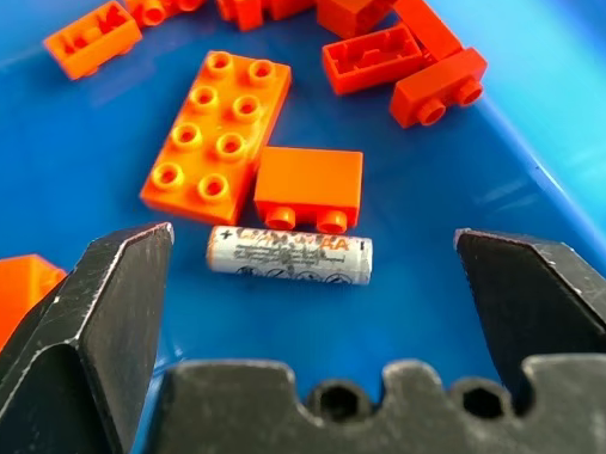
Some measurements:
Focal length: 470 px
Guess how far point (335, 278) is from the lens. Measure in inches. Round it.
Around 5in.

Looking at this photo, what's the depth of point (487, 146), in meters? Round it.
Around 0.15m.

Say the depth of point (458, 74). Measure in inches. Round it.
Around 6in.

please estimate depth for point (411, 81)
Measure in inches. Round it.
Around 6in.

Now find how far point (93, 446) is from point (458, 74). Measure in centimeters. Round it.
Around 14cm.

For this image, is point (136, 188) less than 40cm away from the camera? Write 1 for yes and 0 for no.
1

